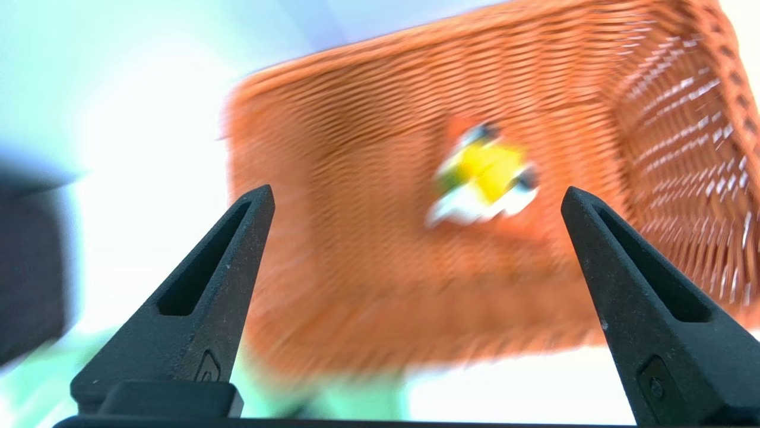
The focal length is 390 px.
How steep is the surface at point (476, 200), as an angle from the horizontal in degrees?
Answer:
47
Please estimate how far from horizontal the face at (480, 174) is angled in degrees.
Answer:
28
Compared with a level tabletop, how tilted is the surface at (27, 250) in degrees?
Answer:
68
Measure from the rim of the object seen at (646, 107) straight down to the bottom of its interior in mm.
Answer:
84
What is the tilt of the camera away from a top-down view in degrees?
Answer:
17
